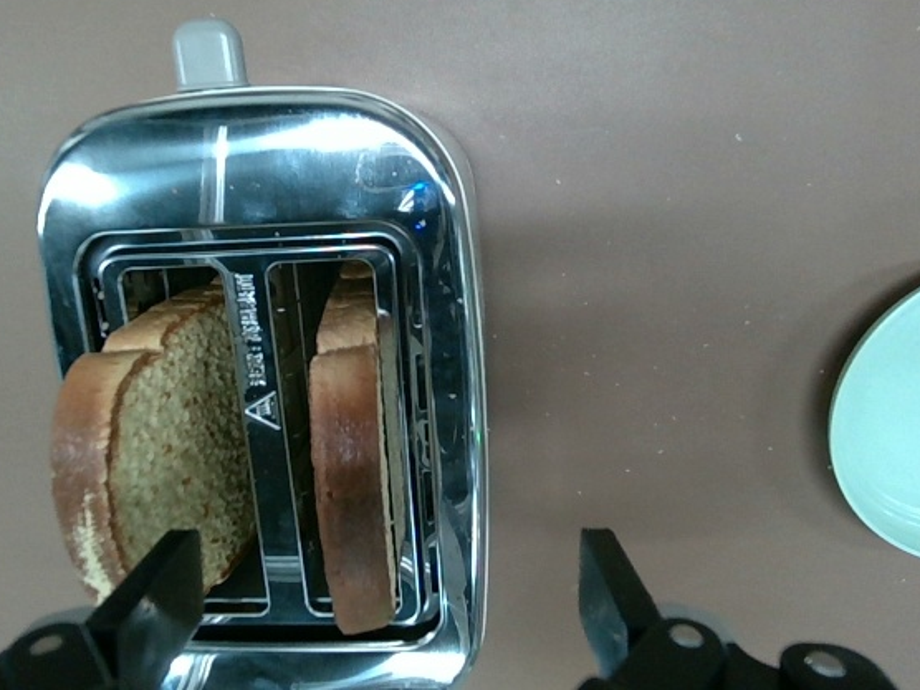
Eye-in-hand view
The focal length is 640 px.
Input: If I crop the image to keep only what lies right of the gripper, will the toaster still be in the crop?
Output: no
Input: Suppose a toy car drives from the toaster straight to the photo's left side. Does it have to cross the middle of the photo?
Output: no
